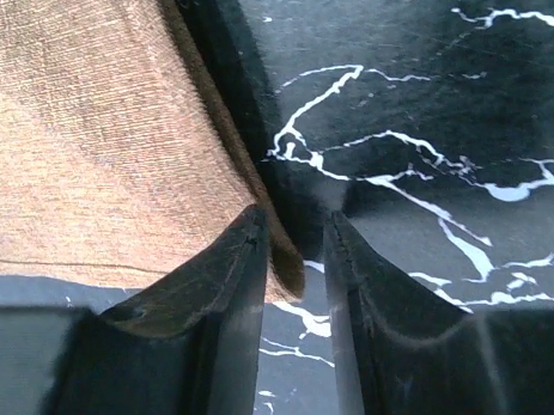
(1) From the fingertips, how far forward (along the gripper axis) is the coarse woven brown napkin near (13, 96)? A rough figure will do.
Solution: 4 cm
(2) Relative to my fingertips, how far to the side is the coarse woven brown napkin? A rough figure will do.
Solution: Left: 9 cm
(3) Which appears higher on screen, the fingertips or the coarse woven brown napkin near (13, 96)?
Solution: The coarse woven brown napkin near (13, 96)
